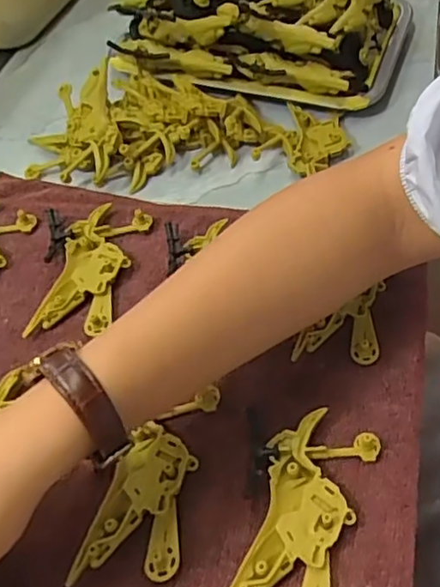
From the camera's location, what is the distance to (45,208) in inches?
18.32

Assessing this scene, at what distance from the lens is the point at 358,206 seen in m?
0.305

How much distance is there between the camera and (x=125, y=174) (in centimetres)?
47.9

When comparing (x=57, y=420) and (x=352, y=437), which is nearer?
(x=57, y=420)

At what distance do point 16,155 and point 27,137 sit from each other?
1.11 inches

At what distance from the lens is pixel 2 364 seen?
0.394m

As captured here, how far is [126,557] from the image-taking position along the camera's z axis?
312 mm

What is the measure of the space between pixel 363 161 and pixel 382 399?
13.3cm

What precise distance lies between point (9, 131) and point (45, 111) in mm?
37

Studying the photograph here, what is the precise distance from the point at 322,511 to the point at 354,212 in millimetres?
148

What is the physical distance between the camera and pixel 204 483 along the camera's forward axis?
326mm

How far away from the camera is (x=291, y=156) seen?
1.497 ft

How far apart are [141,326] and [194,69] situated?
30.9 cm

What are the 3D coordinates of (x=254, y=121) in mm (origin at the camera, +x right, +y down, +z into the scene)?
(27, -136, 475)

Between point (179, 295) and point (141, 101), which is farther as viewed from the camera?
point (141, 101)

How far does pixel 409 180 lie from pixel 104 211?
0.234 m

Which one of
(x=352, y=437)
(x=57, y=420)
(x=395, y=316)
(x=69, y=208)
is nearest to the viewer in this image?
(x=57, y=420)

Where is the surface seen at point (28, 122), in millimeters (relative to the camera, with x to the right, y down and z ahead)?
(-163, -149, 549)

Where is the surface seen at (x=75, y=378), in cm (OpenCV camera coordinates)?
(-5.6, 3.3, 26.1)

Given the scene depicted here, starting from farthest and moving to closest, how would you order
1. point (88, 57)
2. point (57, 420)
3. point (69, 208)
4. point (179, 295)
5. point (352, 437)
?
point (88, 57), point (69, 208), point (352, 437), point (179, 295), point (57, 420)

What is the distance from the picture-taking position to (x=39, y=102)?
1.847 ft

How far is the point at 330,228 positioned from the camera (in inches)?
11.91

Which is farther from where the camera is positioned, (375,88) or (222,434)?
(375,88)
